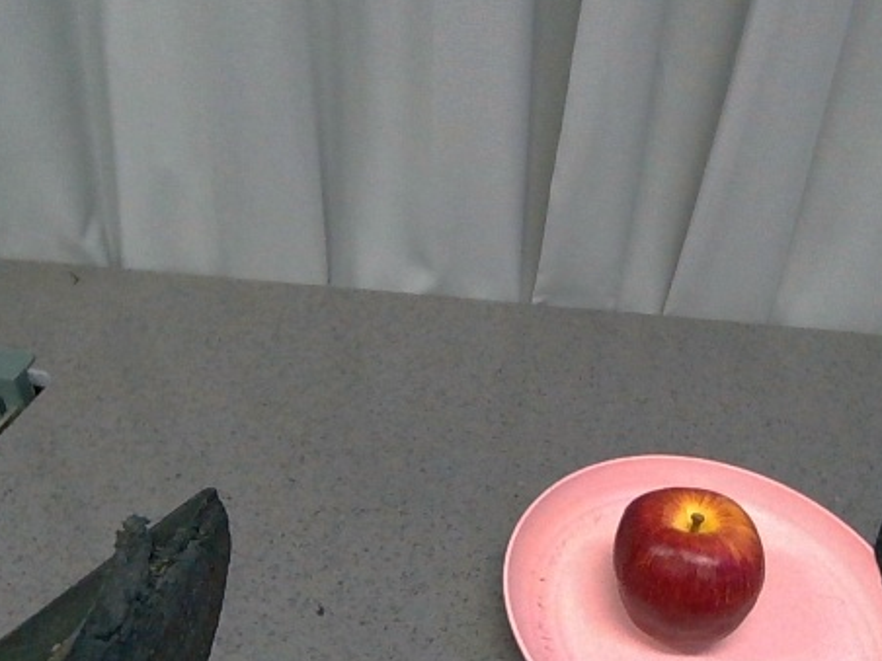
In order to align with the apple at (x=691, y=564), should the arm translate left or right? Right.
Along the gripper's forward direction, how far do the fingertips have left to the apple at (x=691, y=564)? Around 20.6 cm.
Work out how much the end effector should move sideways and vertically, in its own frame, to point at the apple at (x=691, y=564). 9.7 cm right, 20.5 cm down.
